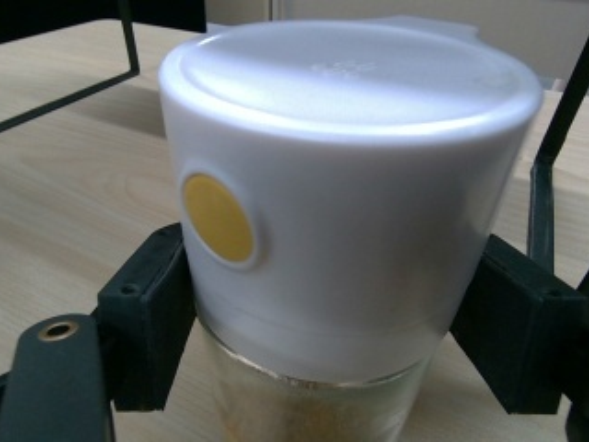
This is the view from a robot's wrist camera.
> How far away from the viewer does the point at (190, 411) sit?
I'd say 7 in.
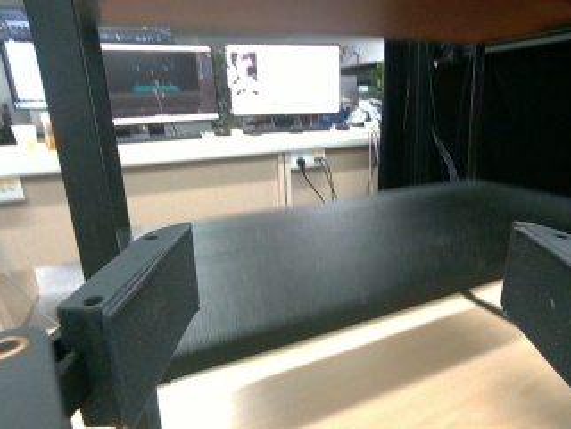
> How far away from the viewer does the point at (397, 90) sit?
I'd say 51 in.
